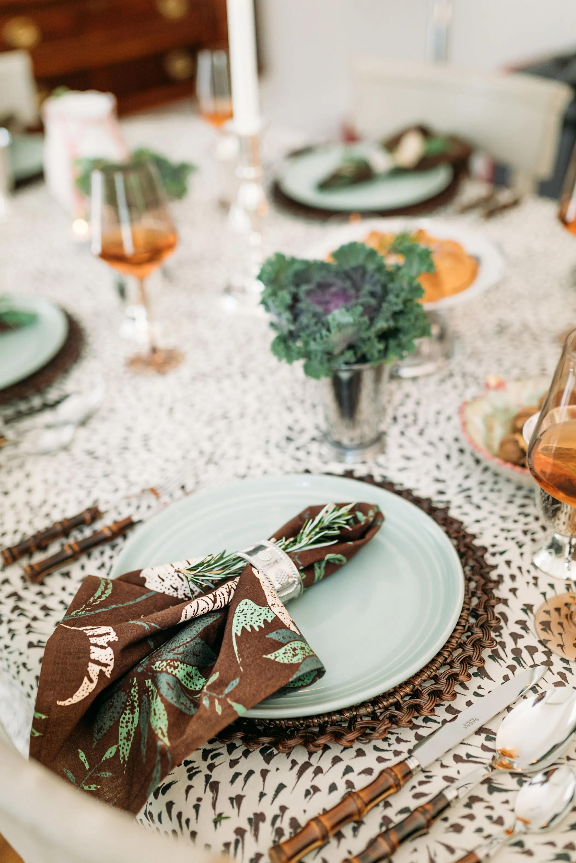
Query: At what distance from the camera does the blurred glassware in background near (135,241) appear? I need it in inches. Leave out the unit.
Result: 42.0
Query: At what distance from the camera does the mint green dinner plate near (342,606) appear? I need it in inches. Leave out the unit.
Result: 30.5
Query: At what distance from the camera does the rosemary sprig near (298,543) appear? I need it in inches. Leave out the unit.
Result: 31.2
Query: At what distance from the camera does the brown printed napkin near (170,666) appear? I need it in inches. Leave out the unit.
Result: 27.1
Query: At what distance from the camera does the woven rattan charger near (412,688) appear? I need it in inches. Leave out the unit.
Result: 28.0
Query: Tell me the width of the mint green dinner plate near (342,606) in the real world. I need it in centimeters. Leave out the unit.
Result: 24.4
